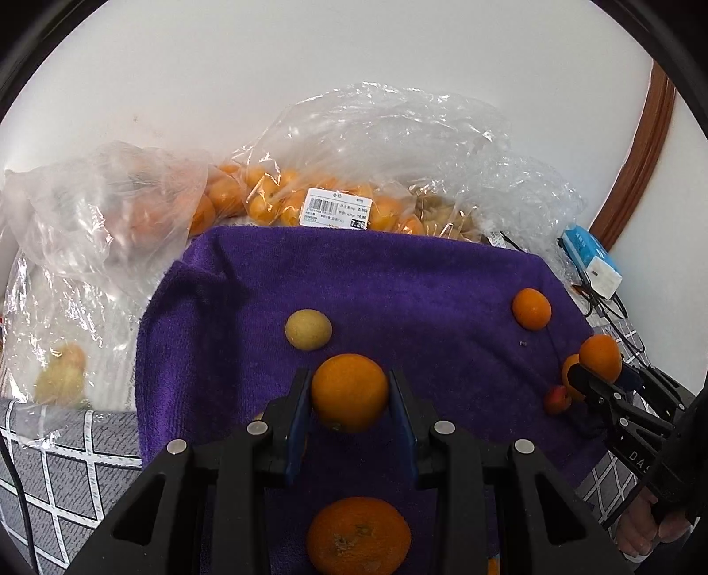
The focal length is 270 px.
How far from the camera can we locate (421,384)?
0.509 ft

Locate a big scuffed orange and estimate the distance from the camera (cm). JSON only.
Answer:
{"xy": [358, 535], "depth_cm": 7.1}

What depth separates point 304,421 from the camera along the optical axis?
3.59 inches

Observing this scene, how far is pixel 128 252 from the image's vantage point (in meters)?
0.130

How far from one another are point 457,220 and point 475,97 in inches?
7.24

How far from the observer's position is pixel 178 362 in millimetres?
97

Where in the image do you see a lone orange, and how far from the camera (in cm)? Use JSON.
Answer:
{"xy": [531, 308], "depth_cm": 20.0}

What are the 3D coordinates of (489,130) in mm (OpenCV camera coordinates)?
(184, -233, 268)

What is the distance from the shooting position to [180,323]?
107mm

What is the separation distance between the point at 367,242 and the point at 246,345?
0.107 m

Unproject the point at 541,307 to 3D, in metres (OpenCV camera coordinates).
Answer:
(0.169, 0.000, 0.198)

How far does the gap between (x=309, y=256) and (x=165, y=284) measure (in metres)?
0.098

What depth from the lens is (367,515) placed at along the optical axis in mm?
79

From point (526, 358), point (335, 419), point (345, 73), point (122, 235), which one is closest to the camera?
point (335, 419)

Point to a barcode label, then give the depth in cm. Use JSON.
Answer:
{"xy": [337, 213], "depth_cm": 22.0}

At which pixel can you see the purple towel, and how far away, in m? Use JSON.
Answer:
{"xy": [398, 274], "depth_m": 0.206}

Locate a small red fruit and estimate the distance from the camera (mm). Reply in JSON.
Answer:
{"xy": [556, 399], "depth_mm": 149}

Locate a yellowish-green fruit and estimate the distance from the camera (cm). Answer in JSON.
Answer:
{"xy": [307, 330], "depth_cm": 14.2}

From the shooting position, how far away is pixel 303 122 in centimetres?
20.5

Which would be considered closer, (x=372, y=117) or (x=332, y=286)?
(x=332, y=286)

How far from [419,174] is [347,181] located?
0.282 feet

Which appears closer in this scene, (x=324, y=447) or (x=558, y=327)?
(x=324, y=447)

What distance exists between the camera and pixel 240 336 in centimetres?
14.8
